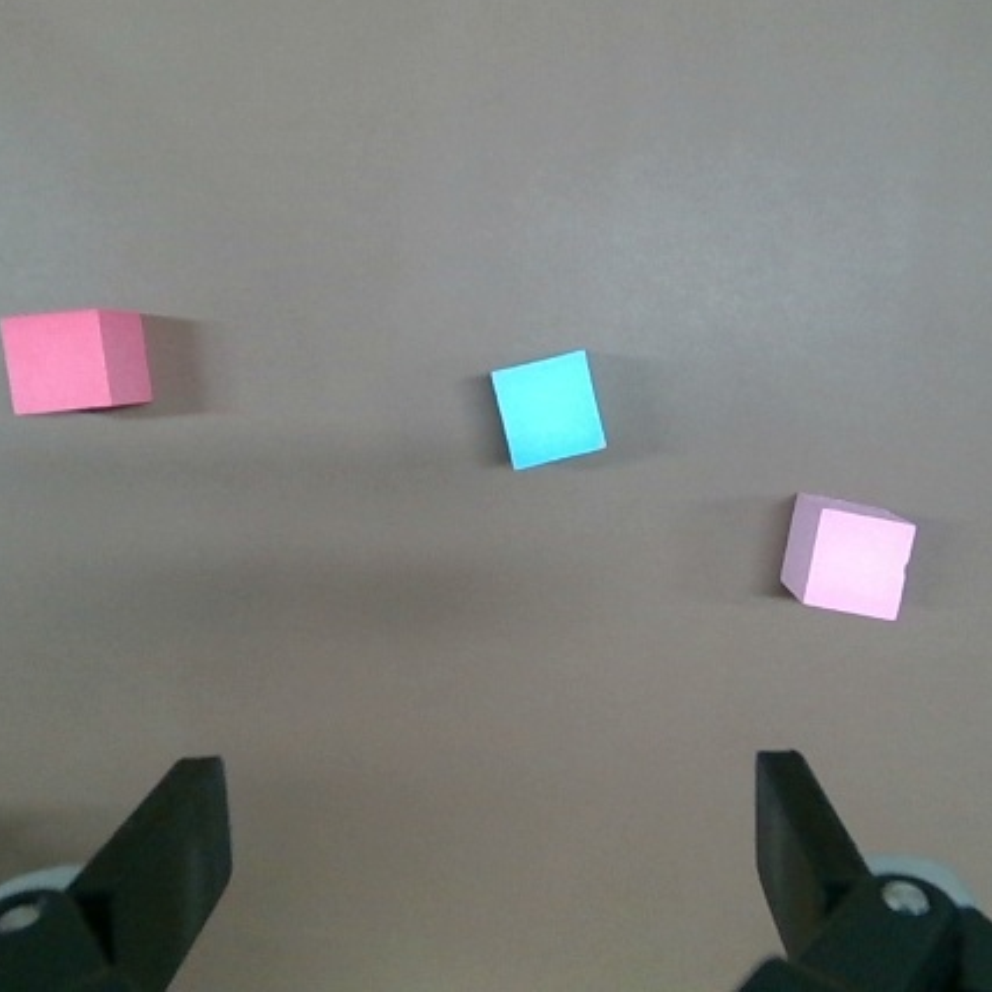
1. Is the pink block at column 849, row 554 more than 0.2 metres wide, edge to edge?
no
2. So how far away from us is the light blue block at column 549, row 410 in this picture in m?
0.539 metres
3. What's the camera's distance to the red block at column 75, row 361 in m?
0.529 metres
